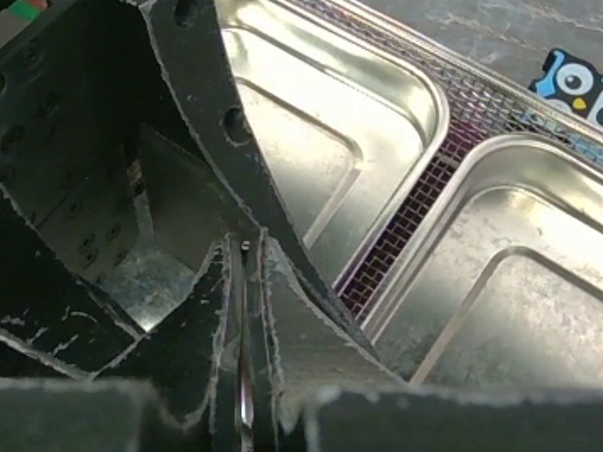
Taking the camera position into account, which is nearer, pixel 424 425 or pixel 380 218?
pixel 424 425

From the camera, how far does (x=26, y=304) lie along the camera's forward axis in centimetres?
13.4

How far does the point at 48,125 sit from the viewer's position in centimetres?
14.3

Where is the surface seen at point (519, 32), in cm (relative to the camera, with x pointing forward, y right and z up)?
(39.7, 11.8, 10.5)

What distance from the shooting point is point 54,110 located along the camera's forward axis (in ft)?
0.47

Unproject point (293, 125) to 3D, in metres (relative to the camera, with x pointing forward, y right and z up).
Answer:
(0.382, -0.005, 0.053)

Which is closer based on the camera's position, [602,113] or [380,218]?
[380,218]

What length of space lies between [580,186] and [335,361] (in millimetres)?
273

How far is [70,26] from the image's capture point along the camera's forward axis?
134mm

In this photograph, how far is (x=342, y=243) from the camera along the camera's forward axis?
0.36 m

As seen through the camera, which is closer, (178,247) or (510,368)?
(178,247)

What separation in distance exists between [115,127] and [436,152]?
0.19 metres

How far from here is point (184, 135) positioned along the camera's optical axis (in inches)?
6.25

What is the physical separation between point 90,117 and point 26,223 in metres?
0.03

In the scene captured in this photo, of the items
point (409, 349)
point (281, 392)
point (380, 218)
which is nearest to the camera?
point (281, 392)

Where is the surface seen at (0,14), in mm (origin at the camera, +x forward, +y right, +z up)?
(130, -56, 40)

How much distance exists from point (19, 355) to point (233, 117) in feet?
0.23

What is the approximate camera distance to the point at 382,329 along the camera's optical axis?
318mm

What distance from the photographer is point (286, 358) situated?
0.09 meters

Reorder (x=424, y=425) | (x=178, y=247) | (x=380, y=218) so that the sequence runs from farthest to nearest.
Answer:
(x=380, y=218)
(x=178, y=247)
(x=424, y=425)

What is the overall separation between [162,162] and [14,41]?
5.2 cm

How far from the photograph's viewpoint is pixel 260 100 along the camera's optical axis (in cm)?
38.8

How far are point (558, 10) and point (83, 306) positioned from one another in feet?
1.12
